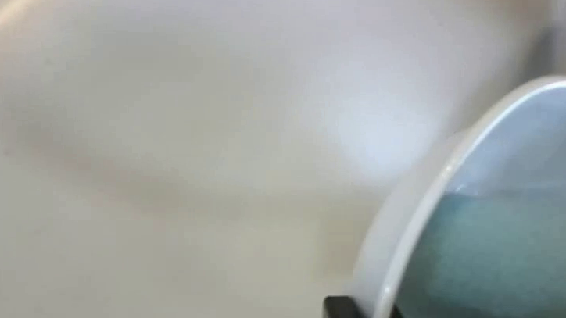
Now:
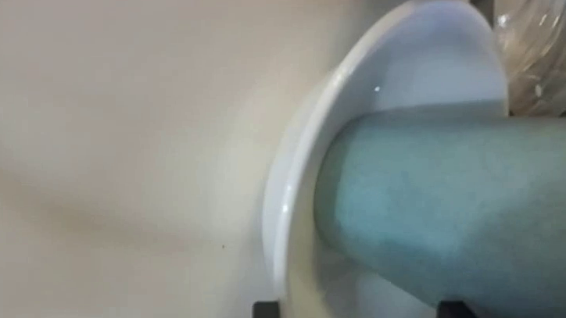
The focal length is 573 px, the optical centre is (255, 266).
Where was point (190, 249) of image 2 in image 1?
hidden
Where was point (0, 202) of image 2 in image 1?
[329, 257]
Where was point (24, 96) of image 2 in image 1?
[342, 191]
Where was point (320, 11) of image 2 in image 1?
[490, 95]
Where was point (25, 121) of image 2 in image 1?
[342, 206]
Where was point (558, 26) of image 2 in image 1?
out of view
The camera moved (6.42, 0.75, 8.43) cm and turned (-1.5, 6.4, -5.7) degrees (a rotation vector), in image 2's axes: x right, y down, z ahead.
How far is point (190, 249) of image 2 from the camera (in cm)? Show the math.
Match in image 1: hidden, so can't triangulate
Depth ≈ 18.1 cm
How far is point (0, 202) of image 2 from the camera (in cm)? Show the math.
Match in image 1: (329, 257)
Lens distortion: small
Corrected for the turn = (329, 257) rotated by (1.5, -6.4, 5.7) degrees = (266, 246)
Shift in x = 266 - 0 = 266 px
Pixels from centre = 266 - 255 = 11 px
Depth = (focal length · move right - pixels from centre · move ahead) / shift = (573 · 6.42 - 11 · 8.43) / 266 = (3678.66 - 92.73) / 266 = 3585.93 / 266 = 13.5 cm
